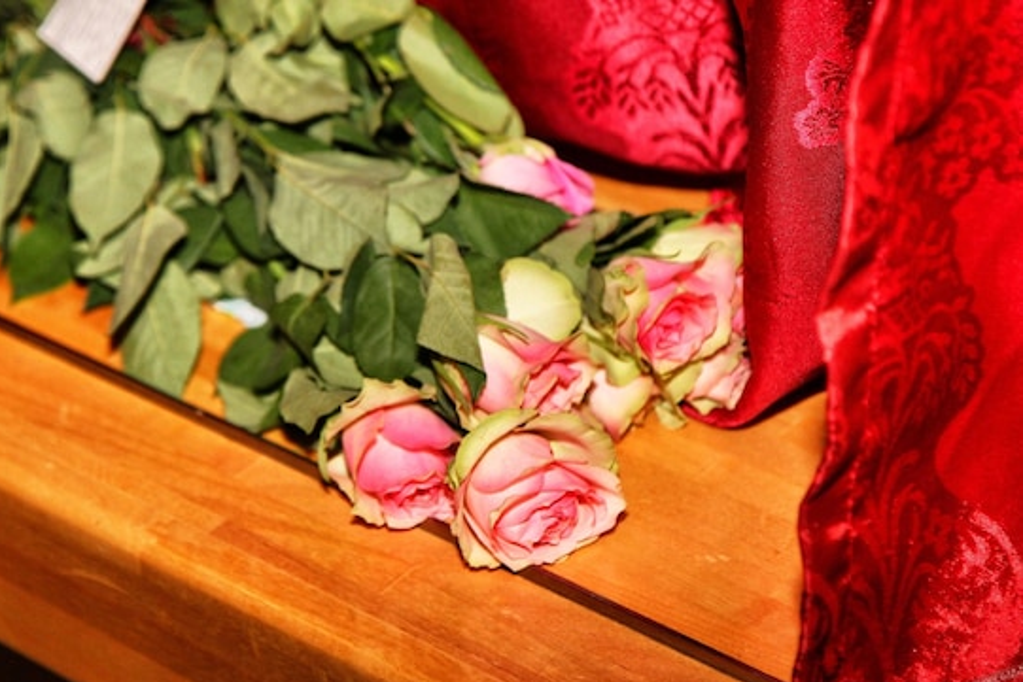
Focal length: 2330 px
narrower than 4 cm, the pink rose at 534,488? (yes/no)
no
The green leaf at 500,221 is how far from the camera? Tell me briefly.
From the lens, the green leaf at 500,221 is about 87.1 cm away.
